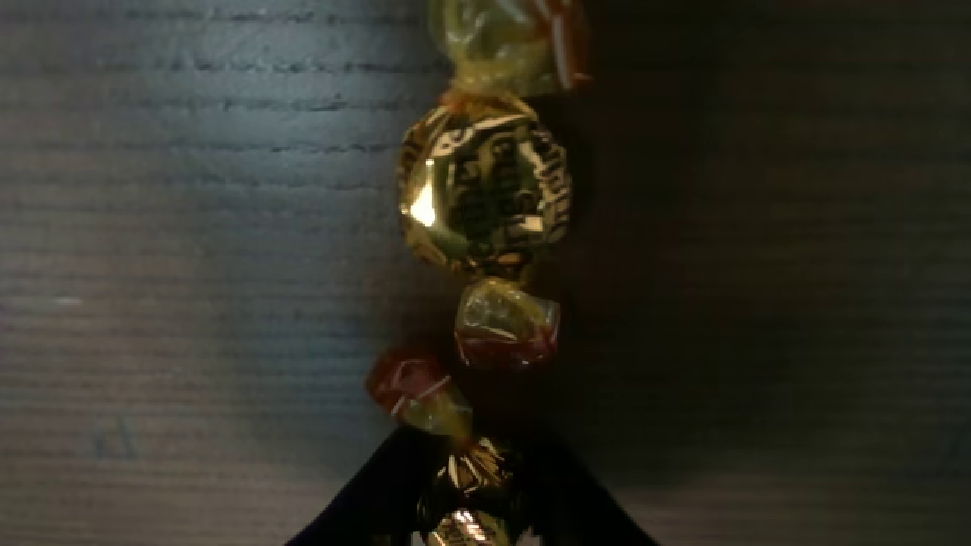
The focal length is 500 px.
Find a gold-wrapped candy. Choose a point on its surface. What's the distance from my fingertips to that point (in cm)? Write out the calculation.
Where the fingertips would meet: at (484, 430), depth ≈ 9.9 cm
Gold-wrapped candy: at (510, 40), depth ≈ 5.7 cm
Forward = object depth − fingertip depth = 5.7 − 9.9 = -4.2 cm
Right of the fingertips ≈ 0.3 cm
Down from the fingertips ≈ -5.8 cm
Straight-line distance = √(forward² + right² + down²) = √((-4.2)² + 0.3² + (-5.8)²) = 7.2 cm
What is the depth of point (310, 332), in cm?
8.5
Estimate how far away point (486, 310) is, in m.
0.07
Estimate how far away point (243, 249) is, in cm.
7.8
